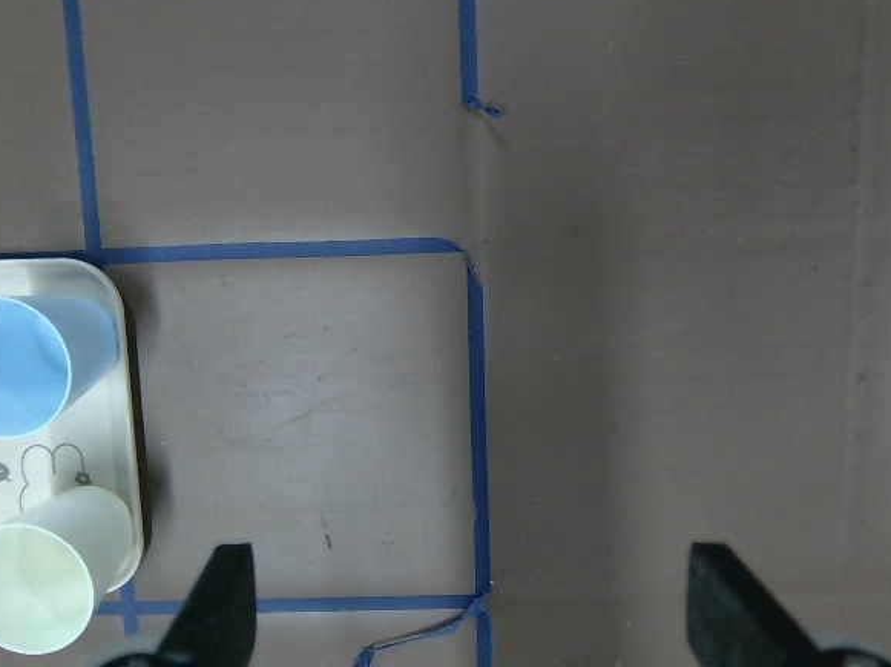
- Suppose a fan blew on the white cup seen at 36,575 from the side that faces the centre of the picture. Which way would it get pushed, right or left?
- left
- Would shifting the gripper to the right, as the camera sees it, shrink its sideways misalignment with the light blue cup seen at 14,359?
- no
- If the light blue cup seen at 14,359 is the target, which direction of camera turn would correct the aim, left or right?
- left
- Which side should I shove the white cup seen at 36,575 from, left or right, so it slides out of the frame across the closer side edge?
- right
